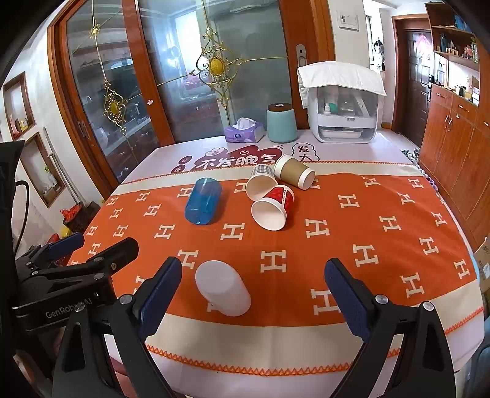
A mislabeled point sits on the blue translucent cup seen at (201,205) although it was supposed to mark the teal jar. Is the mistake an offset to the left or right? left
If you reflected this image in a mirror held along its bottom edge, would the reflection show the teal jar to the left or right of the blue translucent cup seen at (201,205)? right
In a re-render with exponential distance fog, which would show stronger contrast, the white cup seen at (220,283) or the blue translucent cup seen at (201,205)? the white cup
